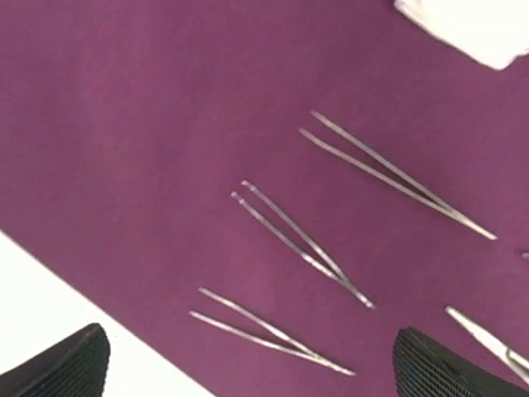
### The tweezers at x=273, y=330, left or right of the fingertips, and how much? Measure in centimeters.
1.2 centimeters right.

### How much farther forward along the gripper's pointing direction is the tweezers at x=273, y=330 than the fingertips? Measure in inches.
4.0 inches.

